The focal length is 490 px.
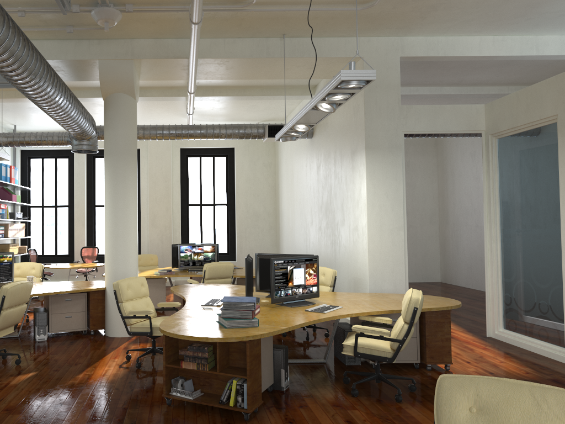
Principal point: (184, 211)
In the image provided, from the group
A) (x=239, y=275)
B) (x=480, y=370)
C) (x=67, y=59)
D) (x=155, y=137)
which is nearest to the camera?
(x=480, y=370)

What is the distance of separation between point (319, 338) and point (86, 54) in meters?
5.40

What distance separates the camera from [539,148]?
246 inches

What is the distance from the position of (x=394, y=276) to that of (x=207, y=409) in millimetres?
4046

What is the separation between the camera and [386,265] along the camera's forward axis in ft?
23.4

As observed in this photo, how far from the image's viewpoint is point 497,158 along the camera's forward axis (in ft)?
23.1

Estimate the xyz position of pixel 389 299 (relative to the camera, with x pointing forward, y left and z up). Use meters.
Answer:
(5.97, -2.50, -1.07)

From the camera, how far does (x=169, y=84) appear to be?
9.53 m

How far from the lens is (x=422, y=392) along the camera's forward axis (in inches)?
189

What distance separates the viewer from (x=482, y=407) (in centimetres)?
198

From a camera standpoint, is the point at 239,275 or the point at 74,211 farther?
the point at 74,211

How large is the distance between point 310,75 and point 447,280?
8.69 m

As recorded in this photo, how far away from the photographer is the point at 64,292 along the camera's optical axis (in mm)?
7118

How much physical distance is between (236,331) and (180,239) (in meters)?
9.84

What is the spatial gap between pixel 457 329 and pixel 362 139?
3369 mm

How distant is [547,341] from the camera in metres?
6.14

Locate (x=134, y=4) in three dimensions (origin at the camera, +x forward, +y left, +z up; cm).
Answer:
(613, 63, 259)

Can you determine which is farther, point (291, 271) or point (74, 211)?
point (74, 211)

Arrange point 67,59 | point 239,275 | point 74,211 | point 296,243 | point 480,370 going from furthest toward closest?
1. point 74,211
2. point 296,243
3. point 239,275
4. point 67,59
5. point 480,370

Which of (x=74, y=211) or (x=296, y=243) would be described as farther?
(x=74, y=211)

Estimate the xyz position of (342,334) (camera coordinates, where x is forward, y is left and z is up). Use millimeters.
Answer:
(5865, -1896, -1465)

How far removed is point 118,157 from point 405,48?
4560mm

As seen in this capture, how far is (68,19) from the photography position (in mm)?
6523
